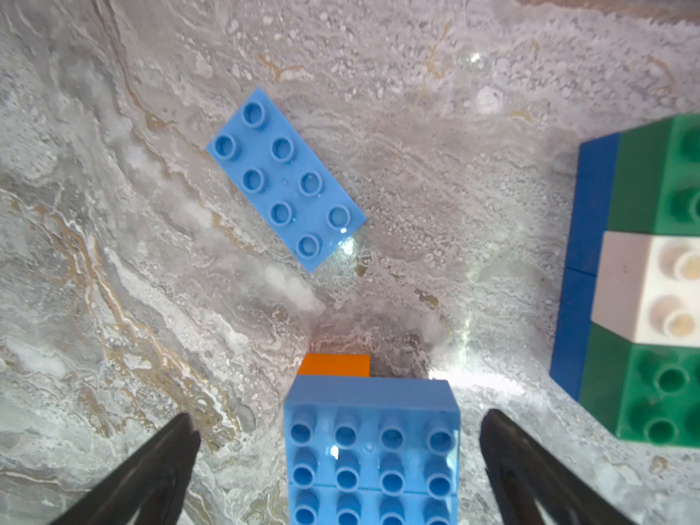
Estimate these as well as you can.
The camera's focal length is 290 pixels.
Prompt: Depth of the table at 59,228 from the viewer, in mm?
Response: 146 mm.

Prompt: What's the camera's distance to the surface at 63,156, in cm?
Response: 14.0 cm.

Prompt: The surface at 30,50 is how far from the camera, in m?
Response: 0.134 m.

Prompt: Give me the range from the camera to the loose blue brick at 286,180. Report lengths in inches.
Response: 4.5 in.

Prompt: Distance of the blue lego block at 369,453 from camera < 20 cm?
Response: Yep.

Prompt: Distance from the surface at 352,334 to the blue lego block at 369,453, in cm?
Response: 4.9 cm.

